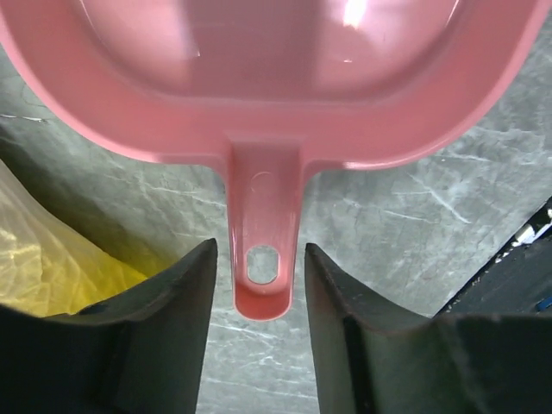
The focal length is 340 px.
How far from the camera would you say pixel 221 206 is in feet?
0.56

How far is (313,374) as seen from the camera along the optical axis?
0.36 meters

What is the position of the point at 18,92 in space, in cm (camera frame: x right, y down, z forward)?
(-9.7, -4.4, 12.7)

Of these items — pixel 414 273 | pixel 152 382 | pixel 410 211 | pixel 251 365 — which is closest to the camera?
pixel 152 382

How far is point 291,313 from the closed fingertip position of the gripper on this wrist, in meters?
0.12

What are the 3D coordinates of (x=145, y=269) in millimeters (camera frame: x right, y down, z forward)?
(-82, 38, 212)

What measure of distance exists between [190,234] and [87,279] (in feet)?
0.18

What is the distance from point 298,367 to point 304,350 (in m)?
0.05

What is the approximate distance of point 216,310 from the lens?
9.91 inches

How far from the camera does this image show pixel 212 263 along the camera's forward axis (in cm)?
14.5

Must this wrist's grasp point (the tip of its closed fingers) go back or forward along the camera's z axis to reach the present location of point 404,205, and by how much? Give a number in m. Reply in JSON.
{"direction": "forward", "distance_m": 0.021}

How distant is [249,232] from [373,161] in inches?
2.17

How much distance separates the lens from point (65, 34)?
0.10 meters

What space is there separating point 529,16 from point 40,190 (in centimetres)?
19.9

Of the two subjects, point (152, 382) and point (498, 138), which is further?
point (498, 138)

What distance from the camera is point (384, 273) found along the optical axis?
0.707 ft

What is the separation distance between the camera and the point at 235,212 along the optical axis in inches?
4.88

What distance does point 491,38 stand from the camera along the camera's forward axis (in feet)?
0.32

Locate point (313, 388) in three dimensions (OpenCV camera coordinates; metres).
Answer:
(0.045, 0.209, 0.391)

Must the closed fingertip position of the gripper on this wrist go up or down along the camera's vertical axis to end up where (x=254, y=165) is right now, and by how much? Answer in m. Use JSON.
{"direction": "up", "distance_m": 0.032}

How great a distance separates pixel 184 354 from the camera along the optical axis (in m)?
0.10

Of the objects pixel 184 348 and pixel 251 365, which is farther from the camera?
pixel 251 365

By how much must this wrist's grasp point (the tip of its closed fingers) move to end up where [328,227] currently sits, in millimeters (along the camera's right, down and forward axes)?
(35, -8, 34)

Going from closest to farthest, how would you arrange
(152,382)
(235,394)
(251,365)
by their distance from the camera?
(152,382) < (251,365) < (235,394)

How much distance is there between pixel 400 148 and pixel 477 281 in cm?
16.5

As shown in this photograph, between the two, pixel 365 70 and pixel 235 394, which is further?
pixel 235 394

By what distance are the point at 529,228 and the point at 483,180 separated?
5.2 centimetres
